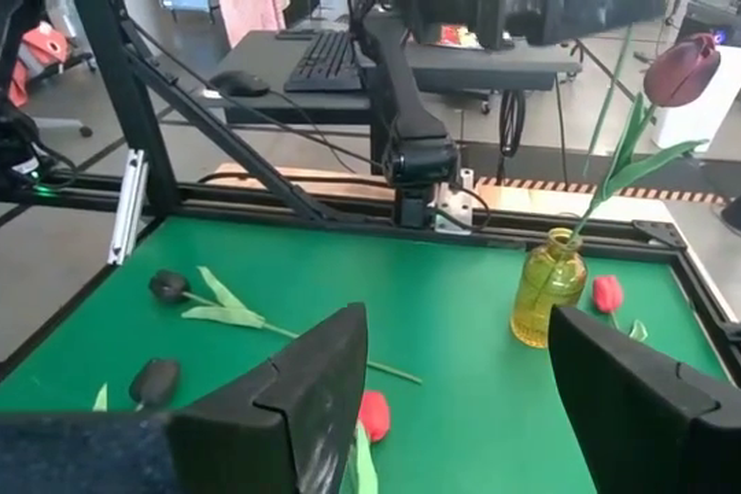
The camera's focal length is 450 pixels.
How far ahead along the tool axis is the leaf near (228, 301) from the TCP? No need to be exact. 35 centimeters
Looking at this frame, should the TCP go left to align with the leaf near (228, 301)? Yes
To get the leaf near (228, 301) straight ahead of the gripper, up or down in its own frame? Down
